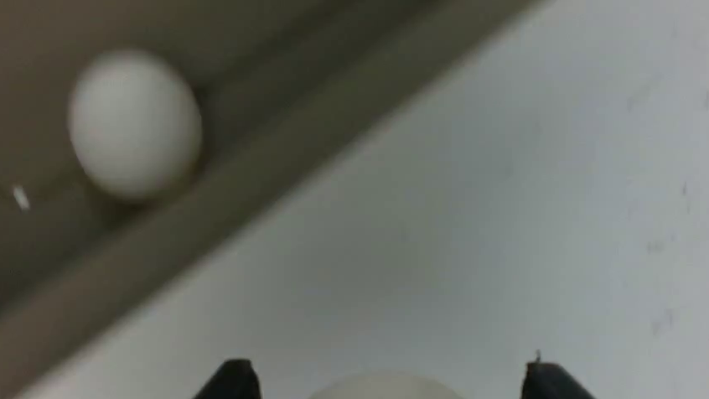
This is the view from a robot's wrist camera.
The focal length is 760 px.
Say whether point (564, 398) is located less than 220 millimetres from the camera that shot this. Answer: yes
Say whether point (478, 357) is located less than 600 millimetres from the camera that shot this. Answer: yes
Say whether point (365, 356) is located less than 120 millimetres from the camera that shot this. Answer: no
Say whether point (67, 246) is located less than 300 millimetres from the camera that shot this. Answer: yes
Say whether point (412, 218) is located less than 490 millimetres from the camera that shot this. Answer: yes
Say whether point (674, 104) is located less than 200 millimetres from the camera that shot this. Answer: no
